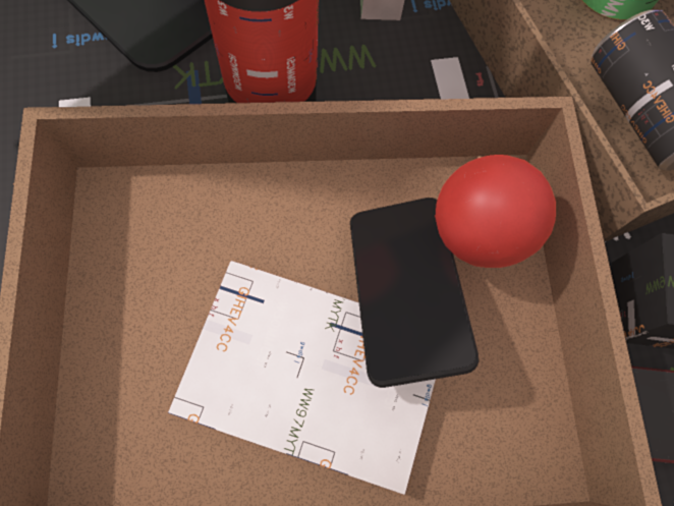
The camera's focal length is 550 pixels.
**Question:** Say the depth of the phone at (409,296). Use centimeters.
**Answer:** 39.2 cm

**Question:** Give the depth of the spot at (46,242) relative to the camera. Use centimeters.
**Answer:** 39.7 cm

**Question:** Please tell me the depth of the book at (299,380) as seen from the camera. Use centimeters.
**Answer:** 39.4 cm

